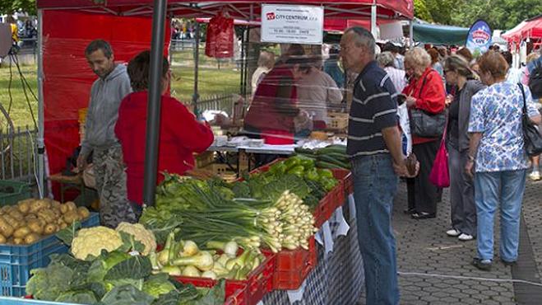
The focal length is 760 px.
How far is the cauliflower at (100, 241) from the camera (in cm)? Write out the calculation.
Edges: (70, 248), (120, 235)
Physical size ≈ 23.2 cm
Size in the image = sqrt((120 - 70)^2 + (248 - 235)^2) = 52 px
Distance = focal length * physical size / size in the image = 760 * 23.2 / 52 = 339.1 cm
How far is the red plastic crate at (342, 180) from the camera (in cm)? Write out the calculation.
Edges: (337, 168), (351, 193)
Physical size ≈ 21.6 cm
Size in the image = sqrt((351 - 337)^2 + (193 - 168)^2) = 29 px
Distance = focal length * physical size / size in the image = 760 * 21.6 / 29 = 566.1 cm
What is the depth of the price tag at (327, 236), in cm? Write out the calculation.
Edges: (324, 222), (330, 253)
Physical size ≈ 19.5 cm
Size in the image = sqrt((330 - 324)^2 + (253 - 222)^2) = 32 px
Distance = focal length * physical size / size in the image = 760 * 19.5 / 32 = 463.1 cm
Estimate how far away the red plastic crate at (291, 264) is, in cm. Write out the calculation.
Edges: (314, 239), (268, 290)
Physical size ≈ 33.6 cm
Size in the image = sqrt((314 - 268)^2 + (290 - 239)^2) = 69 px
Distance = focal length * physical size / size in the image = 760 * 33.6 / 69 = 370.1 cm
